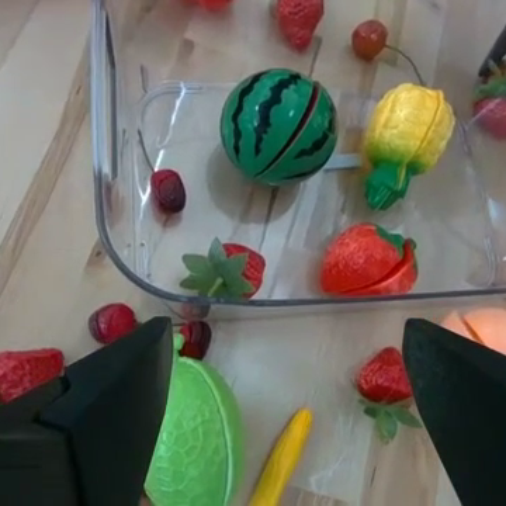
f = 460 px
**Question:** A tight bounding box around the lime green fruit @ <198, 451> must grow to also include the striped watermelon @ <277, 121>. Which side edge has to be pushed outward, the right or left one?
**Answer:** Right

**Question:** Interpolating halfway from the striped watermelon @ <277, 121> toward the lime green fruit @ <198, 451>, is the new point to the right or left of where you started?
**Answer:** Left

**Question:** In a coordinate system for this image where y increases upward, would the lime green fruit @ <198, 451> get a lower y value than the striped watermelon @ <277, 121>?
**Answer:** Yes

**Question:** After applying np.flipud to the image, which would appear higher, the lime green fruit @ <198, 451> or the red fruit @ <17, 371>?
**Answer:** The lime green fruit

